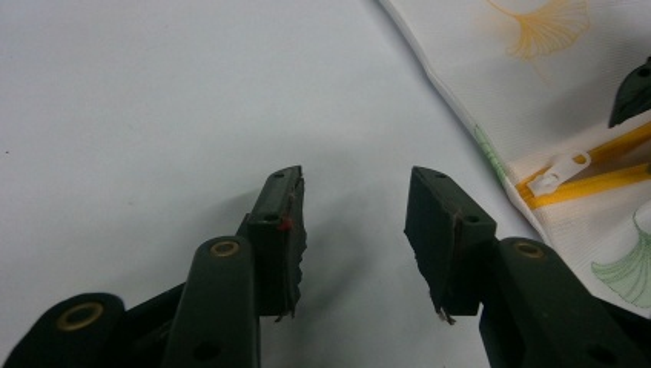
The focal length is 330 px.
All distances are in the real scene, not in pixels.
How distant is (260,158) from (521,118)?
0.123m

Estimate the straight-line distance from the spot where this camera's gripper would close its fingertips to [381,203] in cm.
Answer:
2.3

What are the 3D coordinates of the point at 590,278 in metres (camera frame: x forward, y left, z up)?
(0.128, -0.103, -0.037)

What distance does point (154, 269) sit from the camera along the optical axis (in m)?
0.114

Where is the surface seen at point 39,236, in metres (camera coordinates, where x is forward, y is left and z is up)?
(0.114, 0.099, -0.018)

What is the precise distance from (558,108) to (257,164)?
0.147 metres

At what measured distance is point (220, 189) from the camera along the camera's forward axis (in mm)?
128

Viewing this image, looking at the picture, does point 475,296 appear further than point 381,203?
No

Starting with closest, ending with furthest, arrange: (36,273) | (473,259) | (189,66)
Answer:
(473,259) → (36,273) → (189,66)

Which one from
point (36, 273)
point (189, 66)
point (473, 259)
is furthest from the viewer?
point (189, 66)

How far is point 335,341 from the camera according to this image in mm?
111

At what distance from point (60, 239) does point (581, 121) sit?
22.6 centimetres

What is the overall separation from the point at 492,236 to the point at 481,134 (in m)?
0.095

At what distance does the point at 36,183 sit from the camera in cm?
12.2

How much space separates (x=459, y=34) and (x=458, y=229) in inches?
5.69

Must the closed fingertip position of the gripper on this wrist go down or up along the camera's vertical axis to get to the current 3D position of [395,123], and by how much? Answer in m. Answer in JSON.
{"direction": "up", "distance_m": 0.035}

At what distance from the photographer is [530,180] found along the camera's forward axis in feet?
0.472

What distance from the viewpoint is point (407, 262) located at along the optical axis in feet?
0.408

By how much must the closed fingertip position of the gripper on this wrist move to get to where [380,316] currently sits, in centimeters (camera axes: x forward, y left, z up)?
(0.2, -0.9, -3.9)

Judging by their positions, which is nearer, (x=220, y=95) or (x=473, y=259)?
(x=473, y=259)

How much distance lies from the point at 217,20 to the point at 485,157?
0.143 meters

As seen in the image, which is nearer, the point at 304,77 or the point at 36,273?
the point at 36,273

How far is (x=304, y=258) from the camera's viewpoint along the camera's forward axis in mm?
122

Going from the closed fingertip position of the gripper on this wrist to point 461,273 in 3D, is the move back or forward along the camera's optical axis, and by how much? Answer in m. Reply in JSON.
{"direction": "back", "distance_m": 0.042}

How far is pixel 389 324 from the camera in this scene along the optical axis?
115 millimetres

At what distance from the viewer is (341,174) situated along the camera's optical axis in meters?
0.137

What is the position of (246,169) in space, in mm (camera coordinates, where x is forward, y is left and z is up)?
(133, 32, 6)
